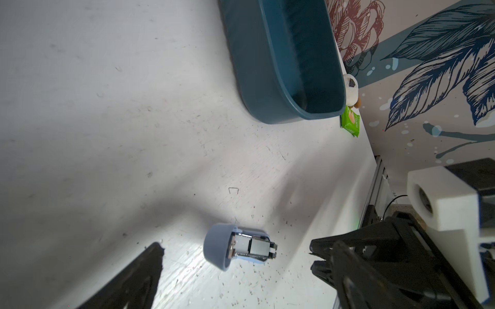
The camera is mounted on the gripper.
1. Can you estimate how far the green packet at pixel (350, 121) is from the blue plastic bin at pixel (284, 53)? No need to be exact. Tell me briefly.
222 mm or so.
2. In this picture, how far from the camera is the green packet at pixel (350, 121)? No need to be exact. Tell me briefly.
Depth: 393 mm.
